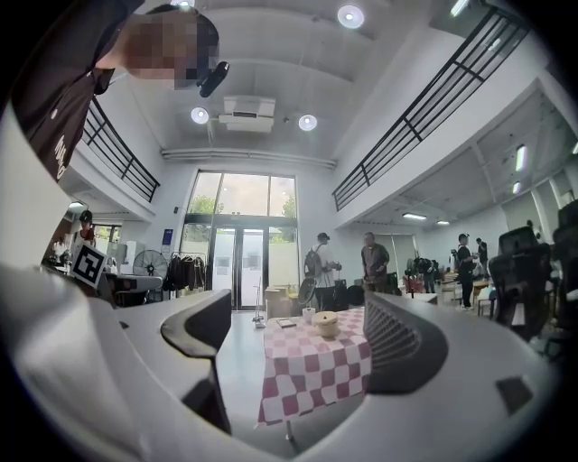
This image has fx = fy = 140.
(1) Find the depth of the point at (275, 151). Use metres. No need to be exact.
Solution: 4.4
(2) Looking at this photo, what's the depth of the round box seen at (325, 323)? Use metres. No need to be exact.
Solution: 0.7
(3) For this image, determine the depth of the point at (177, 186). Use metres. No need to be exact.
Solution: 3.5
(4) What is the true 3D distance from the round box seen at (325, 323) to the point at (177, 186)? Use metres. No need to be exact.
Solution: 5.2
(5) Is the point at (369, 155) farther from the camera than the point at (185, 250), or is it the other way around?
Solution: point at (185, 250)
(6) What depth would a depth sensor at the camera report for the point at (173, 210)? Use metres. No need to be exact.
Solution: 3.3
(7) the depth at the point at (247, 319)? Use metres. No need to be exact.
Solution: 2.7
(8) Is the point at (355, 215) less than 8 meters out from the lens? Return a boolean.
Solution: True
